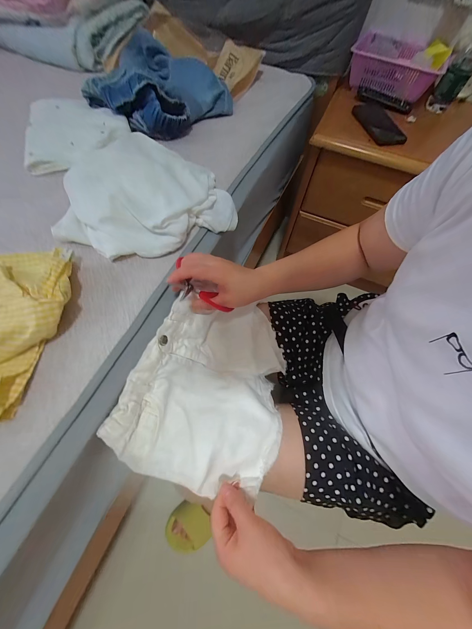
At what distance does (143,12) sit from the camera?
87.7cm

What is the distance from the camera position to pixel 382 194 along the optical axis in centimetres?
66.1

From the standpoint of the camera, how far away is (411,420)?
0.777 feet

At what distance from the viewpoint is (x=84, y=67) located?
71.3cm

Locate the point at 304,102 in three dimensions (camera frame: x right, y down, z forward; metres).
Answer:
(0.192, -0.591, 0.634)

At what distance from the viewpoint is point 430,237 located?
22.3cm

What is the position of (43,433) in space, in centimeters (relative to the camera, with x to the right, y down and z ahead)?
(-21.2, 13.1, 25.1)

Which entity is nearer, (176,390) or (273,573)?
(273,573)

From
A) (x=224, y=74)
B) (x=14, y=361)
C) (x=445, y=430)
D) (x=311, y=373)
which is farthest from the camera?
(x=224, y=74)

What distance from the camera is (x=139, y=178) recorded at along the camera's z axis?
1.158 ft

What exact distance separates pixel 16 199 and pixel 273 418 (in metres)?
0.58

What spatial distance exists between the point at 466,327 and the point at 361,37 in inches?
37.50

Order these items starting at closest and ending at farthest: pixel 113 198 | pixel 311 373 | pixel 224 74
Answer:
pixel 113 198, pixel 311 373, pixel 224 74

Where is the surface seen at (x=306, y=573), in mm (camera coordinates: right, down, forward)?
(66, 242, 213)

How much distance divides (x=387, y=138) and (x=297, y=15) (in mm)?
454

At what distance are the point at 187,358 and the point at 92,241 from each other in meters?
0.23

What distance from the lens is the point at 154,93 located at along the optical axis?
473 mm

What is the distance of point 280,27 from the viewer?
28.21 inches

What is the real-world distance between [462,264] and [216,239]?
334 mm

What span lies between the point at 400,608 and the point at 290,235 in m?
0.89

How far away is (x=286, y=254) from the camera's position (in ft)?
3.14

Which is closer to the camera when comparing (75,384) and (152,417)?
(75,384)

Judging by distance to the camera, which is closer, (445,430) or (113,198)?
(445,430)
